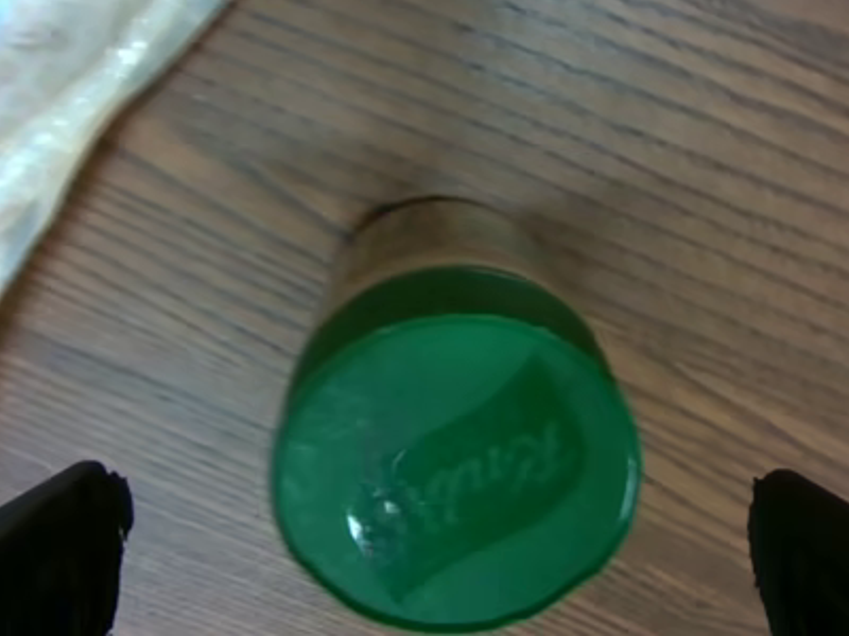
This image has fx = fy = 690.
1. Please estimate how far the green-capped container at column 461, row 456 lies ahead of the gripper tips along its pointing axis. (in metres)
0.021 m.
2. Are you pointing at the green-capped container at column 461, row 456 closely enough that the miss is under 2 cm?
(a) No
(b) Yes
(b)
